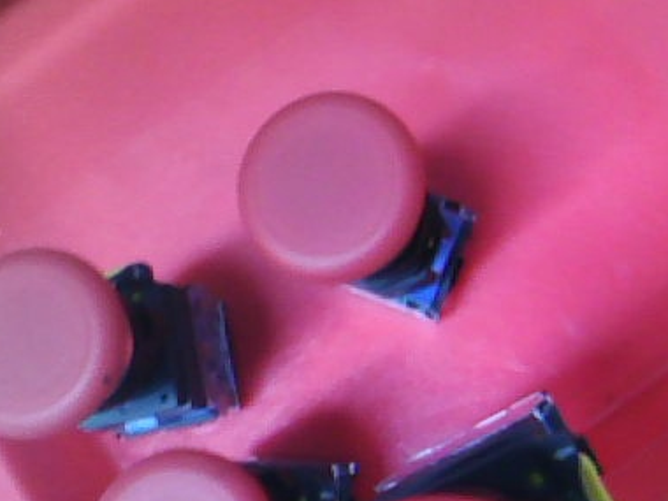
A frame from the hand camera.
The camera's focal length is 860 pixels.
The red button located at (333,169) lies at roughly 17.2 cm from the camera.
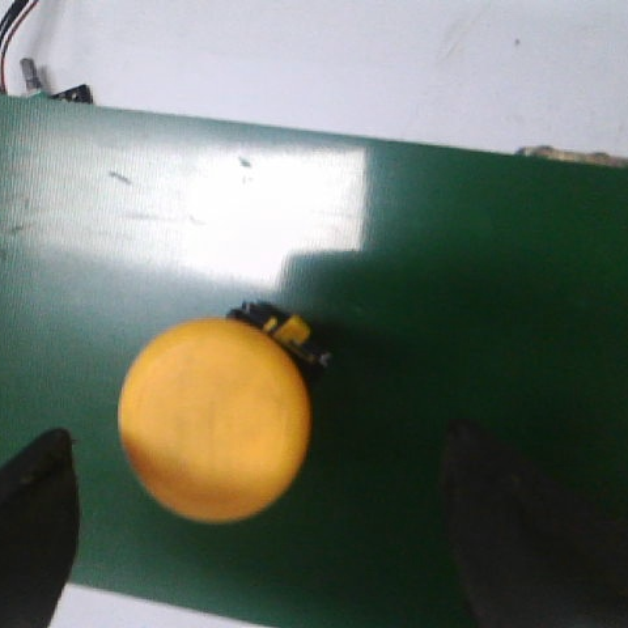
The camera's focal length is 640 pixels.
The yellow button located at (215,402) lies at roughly 12.2 cm from the camera.
